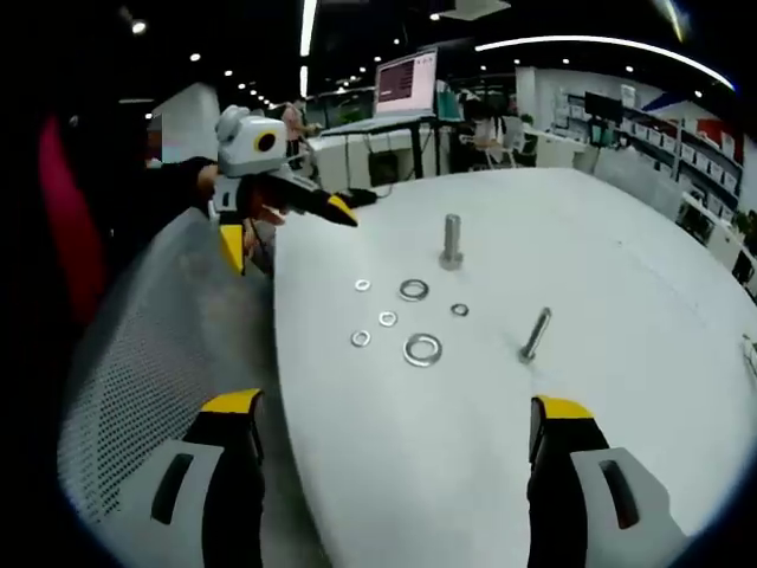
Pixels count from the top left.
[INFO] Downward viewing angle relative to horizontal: 39°
